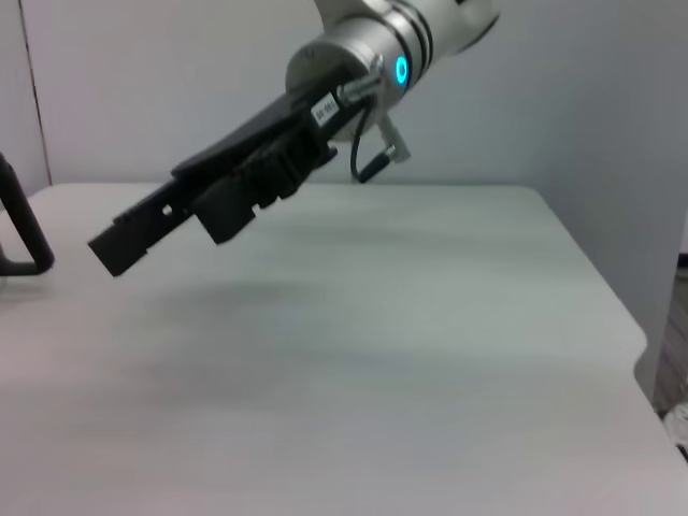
Prompt: From the camera's viewpoint, is the spot at pixel x=644, y=174 closer in than the spot at pixel x=584, y=356?
Response: no

Prompt: How far off is the spot at pixel x=43, y=316 from whoever took this picture?
Response: 46.8 centimetres

Prompt: So how far away from us is the spot at pixel x=668, y=79 in this picture?
Response: 72.1 centimetres

Prompt: What's the distance from my viewpoint to the spot at pixel x=553, y=42?
Response: 72.4 centimetres

Prompt: Camera-to-spot at pixel x=643, y=75 range?
Response: 72.3 centimetres

Prompt: What's the length of the vector from the spot at pixel x=643, y=75 to the spot at pixel x=584, y=356?
Response: 45.5 centimetres

Prompt: What's the distance between the spot at pixel x=294, y=28 and the spot at pixel x=553, y=42?
Response: 28.9 centimetres

